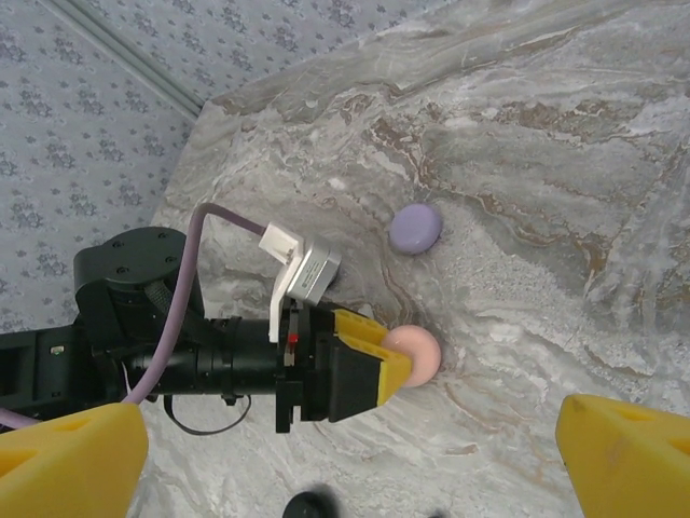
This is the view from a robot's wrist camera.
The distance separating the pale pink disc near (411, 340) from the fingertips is 24.5 cm.
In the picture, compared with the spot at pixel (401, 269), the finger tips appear lower.
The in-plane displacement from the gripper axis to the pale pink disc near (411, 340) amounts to 4.9 cm to the right and 13.0 cm down.
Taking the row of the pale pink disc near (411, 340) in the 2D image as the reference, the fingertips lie below it.
